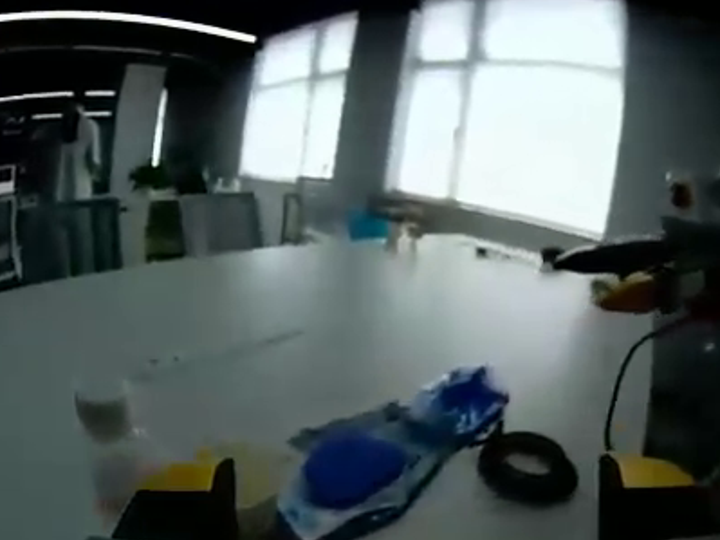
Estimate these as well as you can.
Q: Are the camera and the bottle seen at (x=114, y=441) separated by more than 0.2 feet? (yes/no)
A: yes
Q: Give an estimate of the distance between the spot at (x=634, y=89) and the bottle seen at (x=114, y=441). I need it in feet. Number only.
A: 8.7
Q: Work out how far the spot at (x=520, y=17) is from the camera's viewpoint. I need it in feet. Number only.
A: 7.0
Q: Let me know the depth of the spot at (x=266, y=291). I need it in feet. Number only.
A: 2.8
